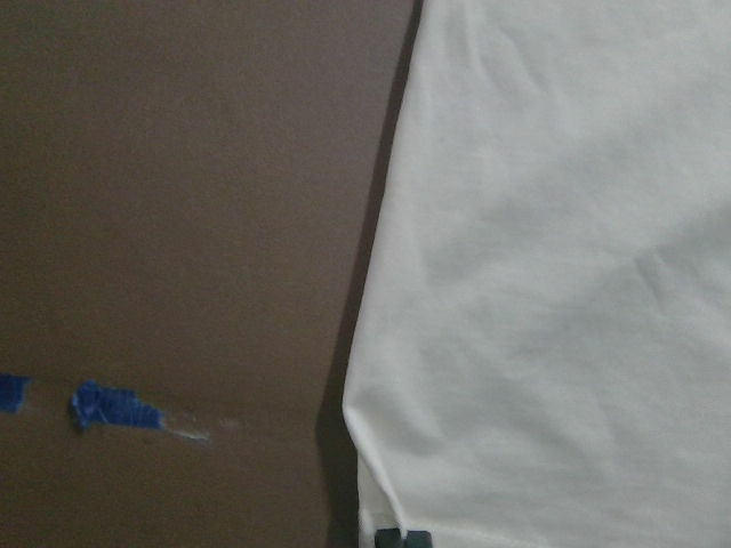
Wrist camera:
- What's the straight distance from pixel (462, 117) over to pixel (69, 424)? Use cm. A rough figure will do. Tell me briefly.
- Roughly 15 cm in a straight line.
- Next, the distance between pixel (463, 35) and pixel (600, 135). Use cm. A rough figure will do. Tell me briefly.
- Roughly 6 cm in a straight line.
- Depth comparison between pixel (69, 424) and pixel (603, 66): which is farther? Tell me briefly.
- Pixel (603, 66) is more distant.
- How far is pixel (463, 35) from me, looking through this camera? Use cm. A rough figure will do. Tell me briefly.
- Roughly 18 cm from the viewpoint.
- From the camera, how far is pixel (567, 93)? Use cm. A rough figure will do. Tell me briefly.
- It's about 19 cm away.
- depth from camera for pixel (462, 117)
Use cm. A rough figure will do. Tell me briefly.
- Approximately 18 cm.
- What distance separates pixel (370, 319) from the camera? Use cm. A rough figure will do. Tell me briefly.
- It's about 17 cm away.
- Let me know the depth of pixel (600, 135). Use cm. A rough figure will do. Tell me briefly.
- About 19 cm.
